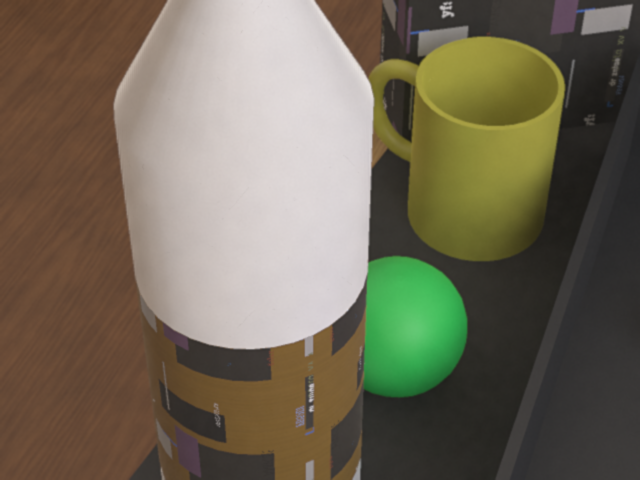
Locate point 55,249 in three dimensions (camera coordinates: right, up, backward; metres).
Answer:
(-0.358, -0.013, -1.914)

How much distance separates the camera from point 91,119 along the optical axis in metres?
2.106

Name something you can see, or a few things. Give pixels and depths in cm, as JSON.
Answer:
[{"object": "ball", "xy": [410, 327], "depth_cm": 64.1}]

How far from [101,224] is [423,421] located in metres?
1.324

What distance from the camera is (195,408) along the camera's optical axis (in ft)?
1.762

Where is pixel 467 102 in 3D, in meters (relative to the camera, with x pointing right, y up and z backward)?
(0.080, 0.074, -0.766)

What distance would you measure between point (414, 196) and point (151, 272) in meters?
0.279

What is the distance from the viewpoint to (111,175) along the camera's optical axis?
201.9 cm

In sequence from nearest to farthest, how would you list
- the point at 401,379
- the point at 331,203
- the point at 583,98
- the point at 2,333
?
the point at 331,203 < the point at 401,379 < the point at 583,98 < the point at 2,333

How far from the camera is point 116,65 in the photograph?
7.210ft

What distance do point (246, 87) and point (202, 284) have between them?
79 millimetres

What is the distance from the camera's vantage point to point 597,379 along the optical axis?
0.690m

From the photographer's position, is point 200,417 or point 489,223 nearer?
point 200,417

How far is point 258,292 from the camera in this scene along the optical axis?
484 millimetres

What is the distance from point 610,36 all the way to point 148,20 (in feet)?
5.174

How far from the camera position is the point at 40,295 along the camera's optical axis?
1854mm

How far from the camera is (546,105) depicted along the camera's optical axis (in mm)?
738

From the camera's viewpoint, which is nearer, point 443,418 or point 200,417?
point 200,417
